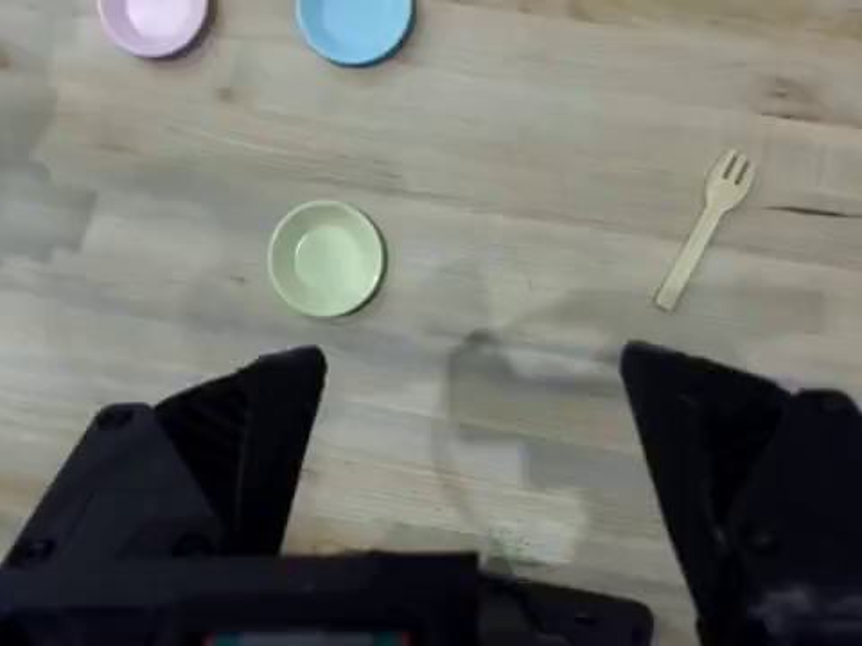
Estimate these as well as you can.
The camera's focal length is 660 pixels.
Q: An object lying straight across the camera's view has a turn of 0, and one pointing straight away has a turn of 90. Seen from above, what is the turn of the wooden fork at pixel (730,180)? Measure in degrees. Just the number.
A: 62
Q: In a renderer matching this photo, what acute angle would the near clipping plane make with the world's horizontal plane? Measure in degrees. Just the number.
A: 8
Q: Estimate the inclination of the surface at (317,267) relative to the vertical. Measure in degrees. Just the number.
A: 88
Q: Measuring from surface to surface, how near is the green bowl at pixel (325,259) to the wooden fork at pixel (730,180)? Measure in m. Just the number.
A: 0.18
